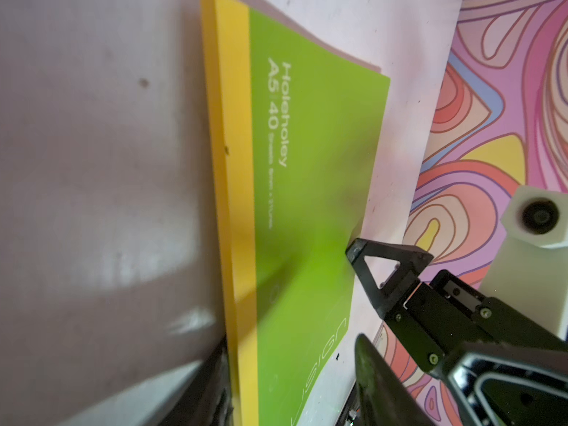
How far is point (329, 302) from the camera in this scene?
185 mm

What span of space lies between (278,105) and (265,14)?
0.073ft

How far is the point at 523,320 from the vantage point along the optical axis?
0.462 feet

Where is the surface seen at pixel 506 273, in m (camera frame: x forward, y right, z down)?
(0.163, 0.154, 0.039)

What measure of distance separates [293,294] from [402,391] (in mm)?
66

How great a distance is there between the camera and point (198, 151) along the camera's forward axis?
0.063 m

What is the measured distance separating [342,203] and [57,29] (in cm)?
13.9

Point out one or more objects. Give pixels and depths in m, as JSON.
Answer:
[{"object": "notebook", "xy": [301, 185], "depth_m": 0.104}]

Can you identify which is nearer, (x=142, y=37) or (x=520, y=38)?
(x=142, y=37)

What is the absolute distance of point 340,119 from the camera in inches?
4.66

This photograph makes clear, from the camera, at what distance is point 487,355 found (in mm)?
94

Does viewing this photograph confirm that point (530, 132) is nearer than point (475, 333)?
No

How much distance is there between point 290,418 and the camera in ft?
0.574

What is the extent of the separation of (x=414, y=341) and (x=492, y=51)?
1.801 feet

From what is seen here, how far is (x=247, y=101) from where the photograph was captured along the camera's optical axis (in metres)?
0.067

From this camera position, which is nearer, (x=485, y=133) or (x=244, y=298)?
(x=244, y=298)

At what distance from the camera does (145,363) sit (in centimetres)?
6.7

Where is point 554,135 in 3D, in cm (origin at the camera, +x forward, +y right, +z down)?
(41.3, 48.2, -13.0)
